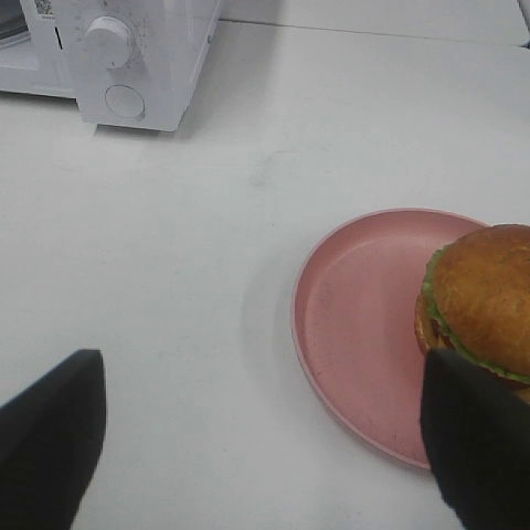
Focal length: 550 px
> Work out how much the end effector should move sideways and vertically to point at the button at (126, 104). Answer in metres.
0.118 metres to the left, 0.011 metres up.
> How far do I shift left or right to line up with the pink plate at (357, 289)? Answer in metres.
0.075 metres to the right.
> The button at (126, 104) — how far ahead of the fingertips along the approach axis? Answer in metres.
0.417 metres.
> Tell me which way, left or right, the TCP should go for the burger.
Right.
